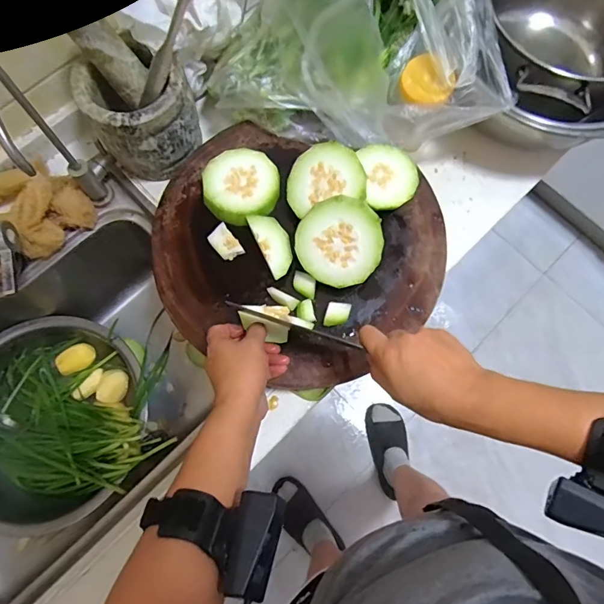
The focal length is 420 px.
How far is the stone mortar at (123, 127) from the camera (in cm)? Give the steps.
Edge pixels: (85, 57), (168, 178)
Actual size ≈ 19.9 cm
Size in pixels = sqrt((168 - 85)^2 + (178 - 57)^2) = 147 px
Depth = focal length * actual size / size in pixels = 420 * 19.9 / 147 = 56.9 cm
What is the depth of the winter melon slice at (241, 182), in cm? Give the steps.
Edge pixels: (202, 187), (280, 187)
Actual size ≈ 10.3 cm
Size in pixels = 280 - 202 = 78 px
Depth = focal length * actual size / size in pixels = 420 * 10.3 / 78 = 55.5 cm
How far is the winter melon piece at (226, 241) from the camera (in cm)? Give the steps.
Edge pixels: (219, 224), (243, 254)
Actual size ≈ 5.0 cm
Size in pixels = sqrt((243 - 219)^2 + (254 - 224)^2) = 38 px
Depth = focal length * actual size / size in pixels = 420 * 5.0 / 38 = 55.3 cm
